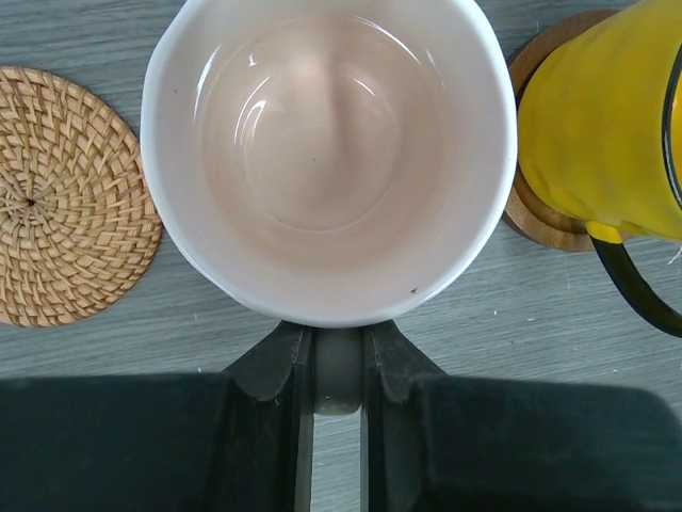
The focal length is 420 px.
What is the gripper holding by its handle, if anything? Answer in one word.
Cup
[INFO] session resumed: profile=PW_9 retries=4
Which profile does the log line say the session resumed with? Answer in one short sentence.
The session resumed with profile PW_9.
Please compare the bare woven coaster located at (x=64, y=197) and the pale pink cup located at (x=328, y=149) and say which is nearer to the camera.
Should be the pale pink cup.
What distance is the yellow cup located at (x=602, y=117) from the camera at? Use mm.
Maybe 129 millimetres.
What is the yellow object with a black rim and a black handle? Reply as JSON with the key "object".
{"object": "mug"}
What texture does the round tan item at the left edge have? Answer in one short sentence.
It has a woven texture of strands arranged in rings around its centre.
